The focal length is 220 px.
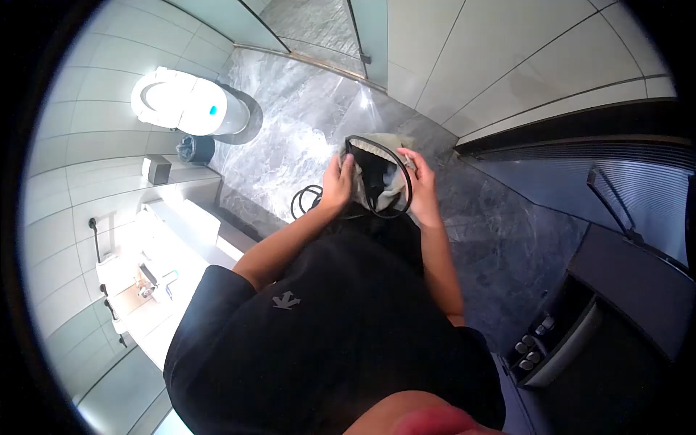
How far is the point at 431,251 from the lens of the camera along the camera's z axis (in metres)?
0.38

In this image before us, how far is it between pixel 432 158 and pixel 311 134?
81.5 centimetres

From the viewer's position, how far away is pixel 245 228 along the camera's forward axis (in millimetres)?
1569

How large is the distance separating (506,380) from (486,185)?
1.72 meters

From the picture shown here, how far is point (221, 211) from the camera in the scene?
1.59 meters

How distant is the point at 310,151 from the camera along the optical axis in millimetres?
1417

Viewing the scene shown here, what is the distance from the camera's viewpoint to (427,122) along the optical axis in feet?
4.27

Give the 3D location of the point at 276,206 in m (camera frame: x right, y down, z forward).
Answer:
(-0.640, -0.141, 1.534)

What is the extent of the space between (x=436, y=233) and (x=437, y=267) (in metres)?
0.06

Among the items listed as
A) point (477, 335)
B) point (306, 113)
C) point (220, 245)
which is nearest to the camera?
point (477, 335)

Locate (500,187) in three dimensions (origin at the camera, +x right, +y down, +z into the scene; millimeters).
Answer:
(953, -268, 1324)

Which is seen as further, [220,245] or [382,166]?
[220,245]

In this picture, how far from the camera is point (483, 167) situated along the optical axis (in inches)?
49.93

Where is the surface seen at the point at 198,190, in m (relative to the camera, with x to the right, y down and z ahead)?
(-1.480, -0.317, 1.568)

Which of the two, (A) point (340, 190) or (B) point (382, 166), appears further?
(B) point (382, 166)

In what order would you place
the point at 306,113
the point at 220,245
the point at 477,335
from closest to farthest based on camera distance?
the point at 477,335 → the point at 220,245 → the point at 306,113

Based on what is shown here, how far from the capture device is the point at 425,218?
36.9 cm

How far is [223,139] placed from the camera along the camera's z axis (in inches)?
58.02

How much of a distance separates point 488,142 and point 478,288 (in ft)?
3.73

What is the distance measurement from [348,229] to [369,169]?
0.528 feet

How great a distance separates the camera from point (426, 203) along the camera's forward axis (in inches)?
14.46

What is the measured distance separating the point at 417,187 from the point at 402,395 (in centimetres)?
32.5
